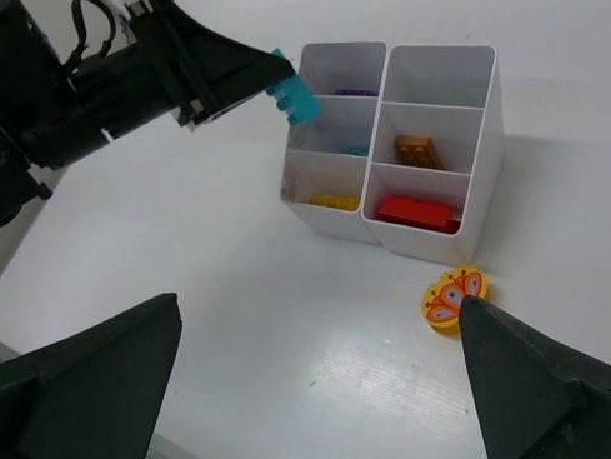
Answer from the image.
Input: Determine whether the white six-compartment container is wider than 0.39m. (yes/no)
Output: no
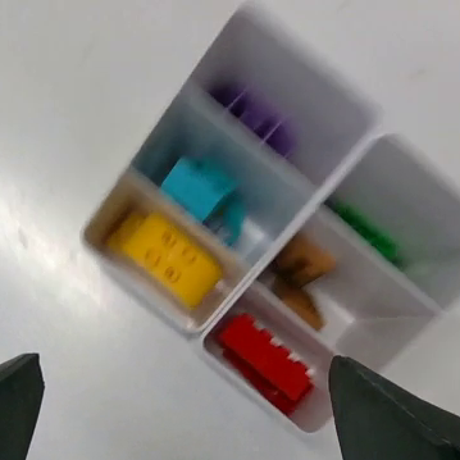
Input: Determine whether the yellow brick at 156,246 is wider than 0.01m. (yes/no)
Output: yes
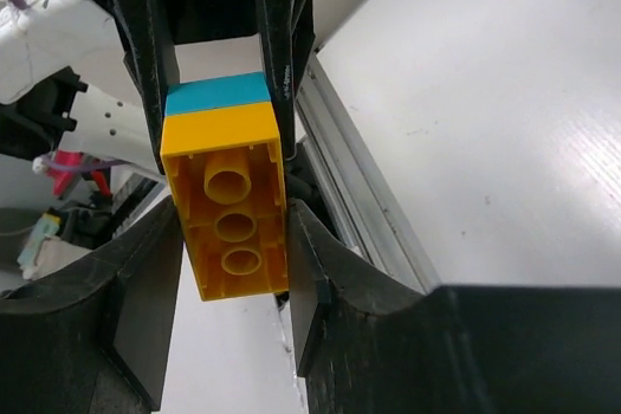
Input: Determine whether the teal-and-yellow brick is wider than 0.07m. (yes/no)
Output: no
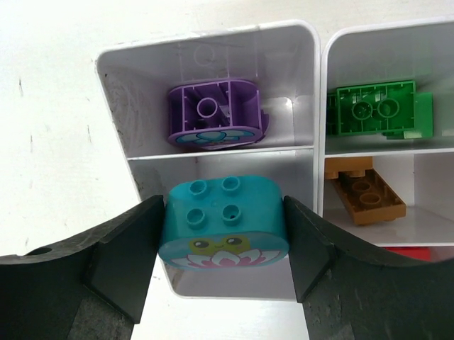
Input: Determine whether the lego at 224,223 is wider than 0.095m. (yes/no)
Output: no
